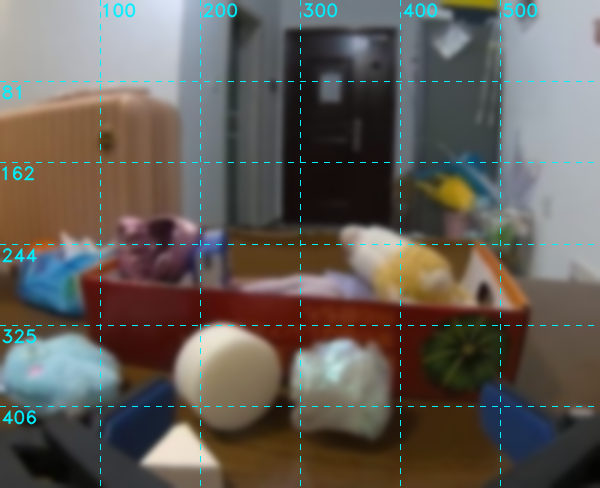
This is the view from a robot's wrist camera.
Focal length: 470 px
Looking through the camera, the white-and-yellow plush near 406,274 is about three hundred forty-eight millimetres away.
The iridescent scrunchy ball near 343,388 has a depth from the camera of two hundred forty-seven millimetres.
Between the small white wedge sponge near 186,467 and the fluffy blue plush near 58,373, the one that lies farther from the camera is the fluffy blue plush.
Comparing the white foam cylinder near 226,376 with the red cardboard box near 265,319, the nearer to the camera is the white foam cylinder.
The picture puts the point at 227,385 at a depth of two hundred sixty millimetres.
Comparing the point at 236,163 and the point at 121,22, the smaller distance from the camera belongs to the point at 121,22.
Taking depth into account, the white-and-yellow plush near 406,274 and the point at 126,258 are two hundred thirty-one millimetres apart.
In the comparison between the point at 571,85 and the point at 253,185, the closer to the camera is the point at 571,85.
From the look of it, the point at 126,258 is three hundred eighty-two millimetres from the camera.
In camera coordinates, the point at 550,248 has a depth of one thousand six hundred fifty-one millimetres.
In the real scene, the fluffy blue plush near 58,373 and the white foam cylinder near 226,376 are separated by one hundred ten millimetres, point to point.
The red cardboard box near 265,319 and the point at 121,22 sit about three thousand one hundred eighteen millimetres from each other.
